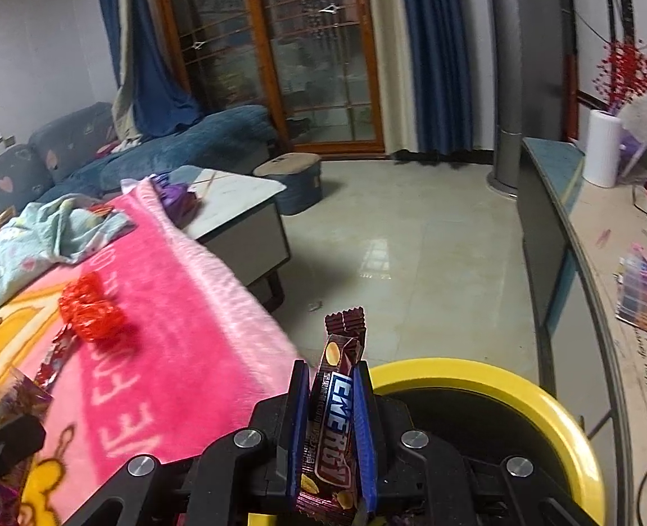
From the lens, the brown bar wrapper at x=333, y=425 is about 10 centimetres away.
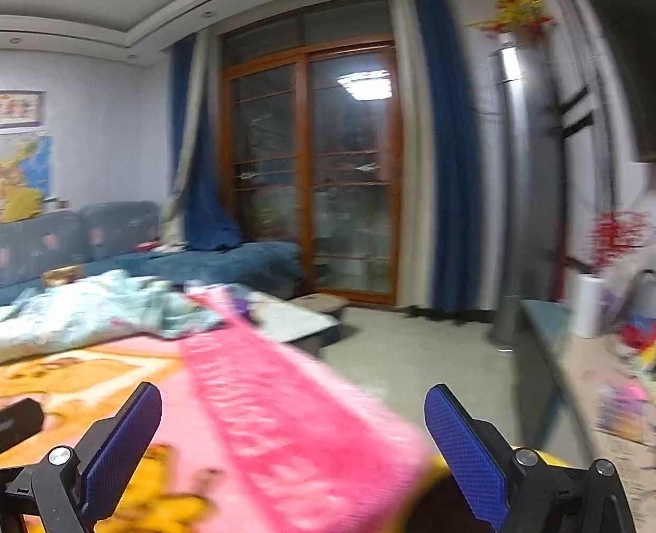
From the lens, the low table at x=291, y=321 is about 107 centimetres away.
